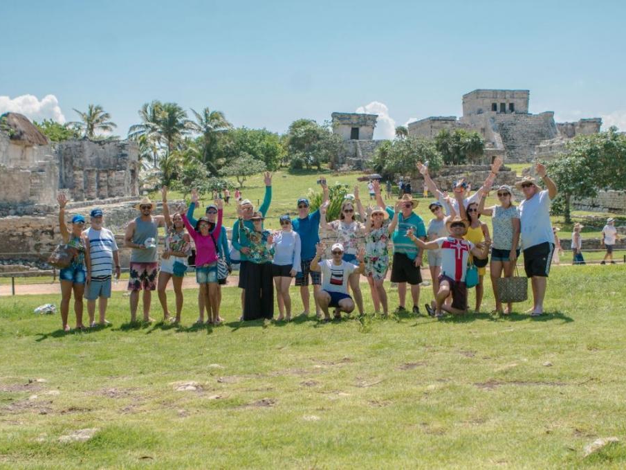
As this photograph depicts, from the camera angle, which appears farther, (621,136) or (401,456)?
(621,136)

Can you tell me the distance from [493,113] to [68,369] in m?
62.6

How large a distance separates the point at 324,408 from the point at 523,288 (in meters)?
4.19

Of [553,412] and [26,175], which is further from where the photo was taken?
[26,175]

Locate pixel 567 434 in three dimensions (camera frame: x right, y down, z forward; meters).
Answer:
(1.56, 1.22, 4.47)

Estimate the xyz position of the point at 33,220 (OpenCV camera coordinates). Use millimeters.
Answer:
(-8160, -424, 21670)

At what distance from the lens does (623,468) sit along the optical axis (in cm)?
389

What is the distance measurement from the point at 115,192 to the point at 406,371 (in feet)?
107

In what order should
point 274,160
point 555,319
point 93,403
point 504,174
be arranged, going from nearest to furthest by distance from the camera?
point 93,403 → point 555,319 → point 504,174 → point 274,160

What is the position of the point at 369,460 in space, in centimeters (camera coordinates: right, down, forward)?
(33, 131, 428)

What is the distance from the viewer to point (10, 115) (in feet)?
113

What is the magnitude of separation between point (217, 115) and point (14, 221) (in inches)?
1494

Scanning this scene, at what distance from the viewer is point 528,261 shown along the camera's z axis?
29.3 feet

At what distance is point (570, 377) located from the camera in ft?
18.8

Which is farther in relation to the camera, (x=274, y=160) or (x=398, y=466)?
(x=274, y=160)

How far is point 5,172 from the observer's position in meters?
24.8

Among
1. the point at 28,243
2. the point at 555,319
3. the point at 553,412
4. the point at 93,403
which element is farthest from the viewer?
the point at 28,243

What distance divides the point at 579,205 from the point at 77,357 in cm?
2864

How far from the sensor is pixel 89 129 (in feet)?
206

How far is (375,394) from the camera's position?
575 cm

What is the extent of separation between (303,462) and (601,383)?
255 centimetres

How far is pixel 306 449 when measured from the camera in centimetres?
452

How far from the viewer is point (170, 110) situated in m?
61.1
